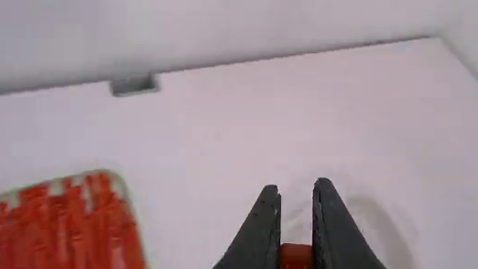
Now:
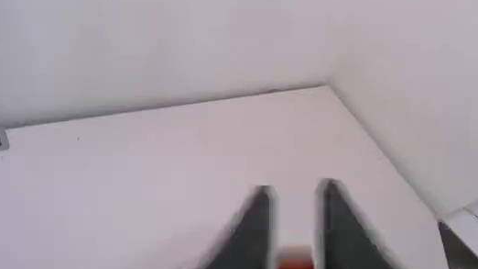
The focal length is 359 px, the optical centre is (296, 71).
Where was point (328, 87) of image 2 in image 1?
[438, 39]
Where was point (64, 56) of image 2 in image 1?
[201, 7]
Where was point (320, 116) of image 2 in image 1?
[433, 68]
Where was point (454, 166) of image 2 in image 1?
out of view
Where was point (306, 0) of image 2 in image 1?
out of view
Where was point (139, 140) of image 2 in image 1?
[264, 87]
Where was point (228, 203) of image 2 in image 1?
[348, 149]
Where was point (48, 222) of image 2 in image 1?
[199, 154]
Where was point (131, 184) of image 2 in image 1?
[261, 127]
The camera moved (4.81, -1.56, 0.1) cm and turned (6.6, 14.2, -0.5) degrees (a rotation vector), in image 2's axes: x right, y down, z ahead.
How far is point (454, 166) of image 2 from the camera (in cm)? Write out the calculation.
Same point in image 1: out of view, so can't triangulate
Estimated depth ≈ 85.0 cm
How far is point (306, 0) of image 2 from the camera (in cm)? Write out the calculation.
Same point in image 1: out of view, so can't triangulate
Estimated depth ≈ 69.8 cm
